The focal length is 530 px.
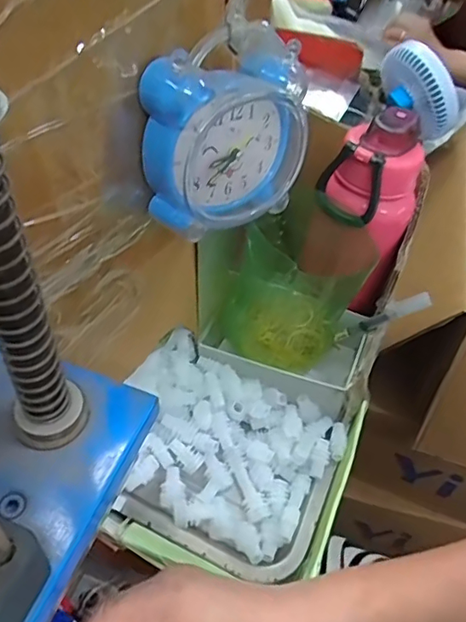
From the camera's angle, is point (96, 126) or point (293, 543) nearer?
point (96, 126)

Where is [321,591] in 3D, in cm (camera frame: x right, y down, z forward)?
(5.0, 15.9, 30.4)

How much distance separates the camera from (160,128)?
0.911 feet

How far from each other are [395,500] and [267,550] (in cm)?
58.6

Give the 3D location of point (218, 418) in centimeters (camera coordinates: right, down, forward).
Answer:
(-1.3, 9.6, 47.4)

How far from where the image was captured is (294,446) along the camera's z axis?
46.8 cm

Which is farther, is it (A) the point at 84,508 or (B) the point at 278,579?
(B) the point at 278,579

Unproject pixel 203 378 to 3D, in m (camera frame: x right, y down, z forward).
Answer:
(-0.027, 0.061, 0.478)

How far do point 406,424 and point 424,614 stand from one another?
1.589ft

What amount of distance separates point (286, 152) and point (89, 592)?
1.116 ft

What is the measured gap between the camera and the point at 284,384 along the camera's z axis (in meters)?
0.481

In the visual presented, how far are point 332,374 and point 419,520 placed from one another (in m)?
0.529

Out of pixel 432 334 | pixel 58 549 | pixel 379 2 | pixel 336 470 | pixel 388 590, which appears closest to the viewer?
pixel 58 549

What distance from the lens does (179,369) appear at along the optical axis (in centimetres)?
47.6

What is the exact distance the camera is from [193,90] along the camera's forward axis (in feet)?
0.862

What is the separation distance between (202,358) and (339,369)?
0.480 feet

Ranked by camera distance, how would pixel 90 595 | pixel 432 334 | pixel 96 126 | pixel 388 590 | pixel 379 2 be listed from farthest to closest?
pixel 379 2, pixel 432 334, pixel 90 595, pixel 388 590, pixel 96 126

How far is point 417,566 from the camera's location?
0.334m

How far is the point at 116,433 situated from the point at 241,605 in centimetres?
12.8

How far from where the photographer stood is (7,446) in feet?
0.758

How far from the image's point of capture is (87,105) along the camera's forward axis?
0.818 ft

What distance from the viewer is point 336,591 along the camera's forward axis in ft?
0.999

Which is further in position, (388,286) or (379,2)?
(379,2)
